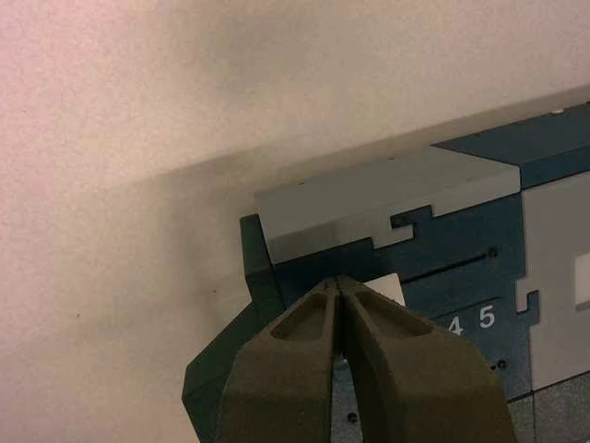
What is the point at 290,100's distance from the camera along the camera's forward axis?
0.689 feet

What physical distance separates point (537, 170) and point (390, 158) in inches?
2.87

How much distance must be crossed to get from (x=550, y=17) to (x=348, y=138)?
0.134m

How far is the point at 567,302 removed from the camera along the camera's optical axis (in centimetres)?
16.9

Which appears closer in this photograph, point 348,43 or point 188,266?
point 348,43

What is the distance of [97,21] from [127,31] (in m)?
0.013

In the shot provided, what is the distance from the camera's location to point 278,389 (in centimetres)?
7.1

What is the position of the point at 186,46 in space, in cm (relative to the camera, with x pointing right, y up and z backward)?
(-5.2, 8.5, -19.6)

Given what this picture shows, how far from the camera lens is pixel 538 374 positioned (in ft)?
0.583

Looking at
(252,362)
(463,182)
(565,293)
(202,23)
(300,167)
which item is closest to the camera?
(252,362)

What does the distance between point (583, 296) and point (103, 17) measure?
25.1 cm

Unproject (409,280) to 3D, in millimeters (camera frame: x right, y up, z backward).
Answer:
(44, -23, -152)

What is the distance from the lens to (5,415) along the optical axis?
23.5 cm

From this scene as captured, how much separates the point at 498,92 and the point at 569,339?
138 mm

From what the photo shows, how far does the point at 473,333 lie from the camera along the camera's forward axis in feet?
0.539

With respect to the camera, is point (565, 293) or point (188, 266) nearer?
point (565, 293)

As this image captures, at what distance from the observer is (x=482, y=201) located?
0.148m

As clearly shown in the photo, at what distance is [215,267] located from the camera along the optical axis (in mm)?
229

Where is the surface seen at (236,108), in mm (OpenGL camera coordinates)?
(-30, 58, -207)

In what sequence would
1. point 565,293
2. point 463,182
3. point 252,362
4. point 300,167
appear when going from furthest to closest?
point 300,167 → point 565,293 → point 463,182 → point 252,362

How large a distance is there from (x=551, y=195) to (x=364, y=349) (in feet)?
0.353

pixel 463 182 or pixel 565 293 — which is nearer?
pixel 463 182

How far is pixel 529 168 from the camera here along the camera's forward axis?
0.147 meters
